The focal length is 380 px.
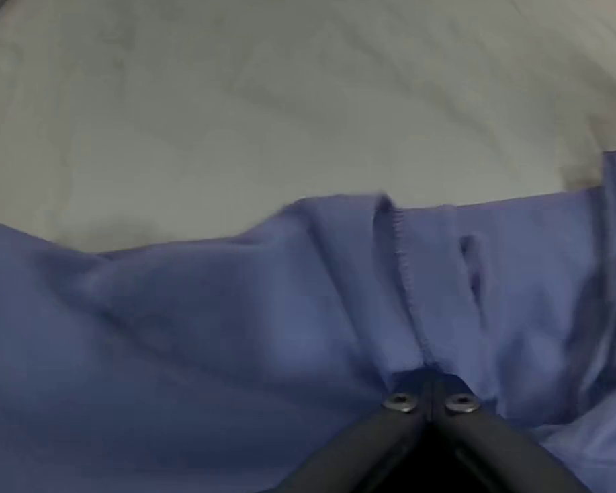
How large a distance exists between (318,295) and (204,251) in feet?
0.16

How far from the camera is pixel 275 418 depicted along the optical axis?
0.399 feet

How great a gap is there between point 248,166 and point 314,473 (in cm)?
14.6

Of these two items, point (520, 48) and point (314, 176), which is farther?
point (520, 48)

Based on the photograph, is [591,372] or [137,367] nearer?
[591,372]

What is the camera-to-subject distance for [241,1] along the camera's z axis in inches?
12.37

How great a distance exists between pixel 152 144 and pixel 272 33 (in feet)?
0.43

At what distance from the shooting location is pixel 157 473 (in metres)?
0.11

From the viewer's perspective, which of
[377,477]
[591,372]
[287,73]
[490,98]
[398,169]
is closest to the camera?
[377,477]

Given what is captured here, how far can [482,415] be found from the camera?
0.257ft

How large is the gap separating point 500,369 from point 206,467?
10.6 centimetres

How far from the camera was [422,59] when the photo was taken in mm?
225

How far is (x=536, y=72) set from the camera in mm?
210

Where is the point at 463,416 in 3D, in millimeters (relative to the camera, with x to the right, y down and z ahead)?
(34, 41, 80)

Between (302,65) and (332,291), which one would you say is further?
(302,65)

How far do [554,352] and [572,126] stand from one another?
145 mm

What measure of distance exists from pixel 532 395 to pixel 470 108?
0.16 m

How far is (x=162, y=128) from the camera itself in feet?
0.70

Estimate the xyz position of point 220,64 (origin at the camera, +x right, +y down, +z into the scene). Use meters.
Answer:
(-0.068, -0.121, 0.245)

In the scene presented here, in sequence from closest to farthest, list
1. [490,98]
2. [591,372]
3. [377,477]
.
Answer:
[377,477] < [591,372] < [490,98]

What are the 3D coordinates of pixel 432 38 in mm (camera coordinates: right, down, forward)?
(84, -155, 243)

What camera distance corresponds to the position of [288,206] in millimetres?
166

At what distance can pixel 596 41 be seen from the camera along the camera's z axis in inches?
9.34
